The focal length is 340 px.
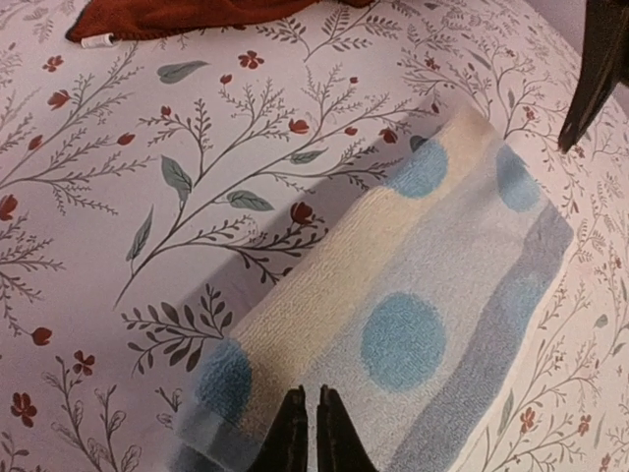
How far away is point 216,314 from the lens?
5.58 inches

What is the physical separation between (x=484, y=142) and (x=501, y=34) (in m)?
0.215

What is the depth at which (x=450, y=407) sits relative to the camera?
13.7 centimetres

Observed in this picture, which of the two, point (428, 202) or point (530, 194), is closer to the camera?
point (428, 202)

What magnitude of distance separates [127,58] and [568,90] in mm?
445

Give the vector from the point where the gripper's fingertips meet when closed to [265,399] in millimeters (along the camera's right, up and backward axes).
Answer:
(-17, -10, -18)

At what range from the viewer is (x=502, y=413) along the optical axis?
153 mm

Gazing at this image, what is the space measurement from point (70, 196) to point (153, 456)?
13.3 centimetres

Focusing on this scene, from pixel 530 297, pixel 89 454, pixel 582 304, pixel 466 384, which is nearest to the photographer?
pixel 89 454

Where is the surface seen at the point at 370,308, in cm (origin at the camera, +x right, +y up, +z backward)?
(2.5, -3.3, -13.9)

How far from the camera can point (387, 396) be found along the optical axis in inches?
5.16

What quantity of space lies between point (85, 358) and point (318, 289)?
11.1 centimetres

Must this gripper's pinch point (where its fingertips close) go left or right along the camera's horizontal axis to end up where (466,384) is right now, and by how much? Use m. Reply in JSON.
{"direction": "right", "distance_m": 0.076}

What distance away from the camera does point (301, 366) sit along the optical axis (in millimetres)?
122

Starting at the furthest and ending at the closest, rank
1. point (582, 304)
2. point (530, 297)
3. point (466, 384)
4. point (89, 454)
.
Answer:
1. point (582, 304)
2. point (530, 297)
3. point (466, 384)
4. point (89, 454)

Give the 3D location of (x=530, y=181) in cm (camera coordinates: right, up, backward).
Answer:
(15.1, 3.5, -19.7)

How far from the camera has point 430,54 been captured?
0.780ft

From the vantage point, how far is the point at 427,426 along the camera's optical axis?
131 mm

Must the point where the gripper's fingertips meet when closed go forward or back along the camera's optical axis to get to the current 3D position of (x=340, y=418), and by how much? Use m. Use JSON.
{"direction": "back", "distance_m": 0.020}

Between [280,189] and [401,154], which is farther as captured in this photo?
[401,154]

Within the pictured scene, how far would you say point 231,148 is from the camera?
170 millimetres

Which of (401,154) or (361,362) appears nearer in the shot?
(361,362)

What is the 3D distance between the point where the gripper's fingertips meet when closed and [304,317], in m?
0.037

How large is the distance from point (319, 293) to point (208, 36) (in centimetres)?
18.4

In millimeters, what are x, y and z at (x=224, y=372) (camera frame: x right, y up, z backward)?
(-30, -48, -106)

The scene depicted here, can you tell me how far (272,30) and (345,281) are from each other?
0.596 ft

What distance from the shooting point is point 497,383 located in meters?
0.147
